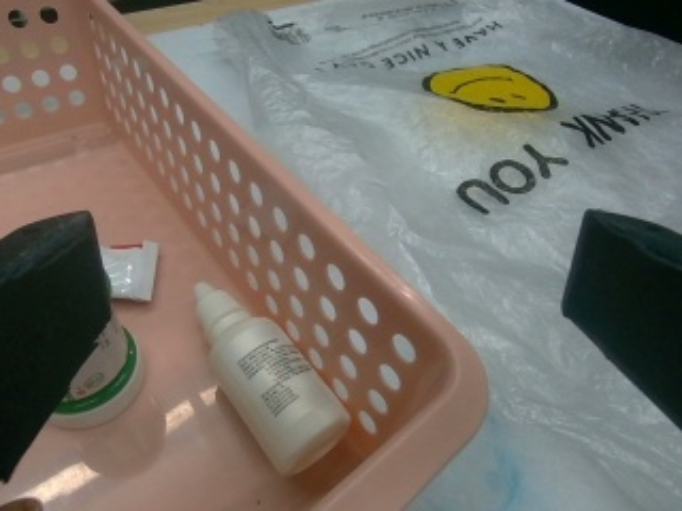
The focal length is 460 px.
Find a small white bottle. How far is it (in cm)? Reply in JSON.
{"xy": [293, 411], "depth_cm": 15.1}
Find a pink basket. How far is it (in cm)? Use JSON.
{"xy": [69, 126], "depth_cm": 28.1}
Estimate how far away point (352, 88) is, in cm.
33.9
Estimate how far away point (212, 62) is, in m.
0.363
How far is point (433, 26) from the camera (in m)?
0.415
